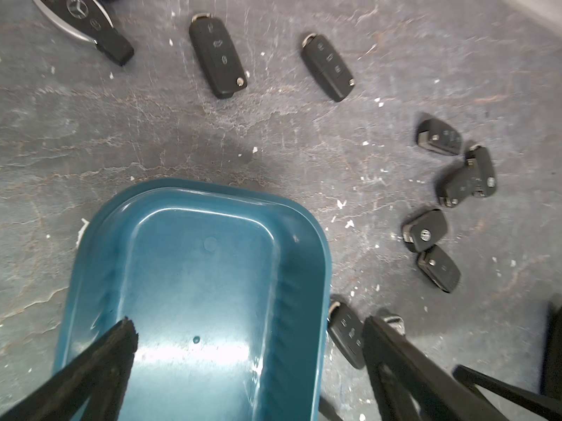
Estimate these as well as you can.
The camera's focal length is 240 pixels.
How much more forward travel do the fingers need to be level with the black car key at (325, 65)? Around 20.7 cm to go.
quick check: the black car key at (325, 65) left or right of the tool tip That's right.
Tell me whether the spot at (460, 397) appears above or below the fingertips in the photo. In the photo, the spot at (460, 397) is below the fingertips.
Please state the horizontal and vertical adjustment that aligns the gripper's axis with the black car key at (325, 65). Move 7.7 cm to the right and 9.6 cm up.
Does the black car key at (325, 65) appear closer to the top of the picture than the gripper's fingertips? Yes.
